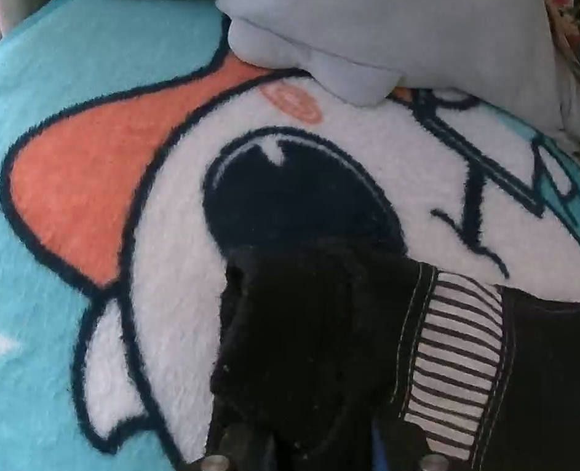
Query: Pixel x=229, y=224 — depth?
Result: approximately 0.167 metres
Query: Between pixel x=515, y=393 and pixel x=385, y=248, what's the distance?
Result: approximately 0.091 metres
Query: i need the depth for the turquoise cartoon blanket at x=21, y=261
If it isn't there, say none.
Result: approximately 0.144 metres
